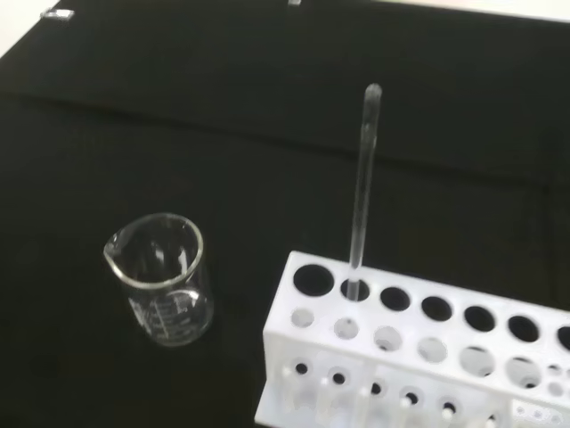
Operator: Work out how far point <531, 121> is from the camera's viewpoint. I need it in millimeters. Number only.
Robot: 642
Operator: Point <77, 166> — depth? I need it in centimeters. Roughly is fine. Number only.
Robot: 60
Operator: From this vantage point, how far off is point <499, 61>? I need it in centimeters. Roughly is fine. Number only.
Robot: 72
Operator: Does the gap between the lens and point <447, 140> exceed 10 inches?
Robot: yep
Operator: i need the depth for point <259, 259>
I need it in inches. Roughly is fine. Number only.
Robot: 20
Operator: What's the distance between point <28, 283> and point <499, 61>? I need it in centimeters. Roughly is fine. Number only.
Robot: 62
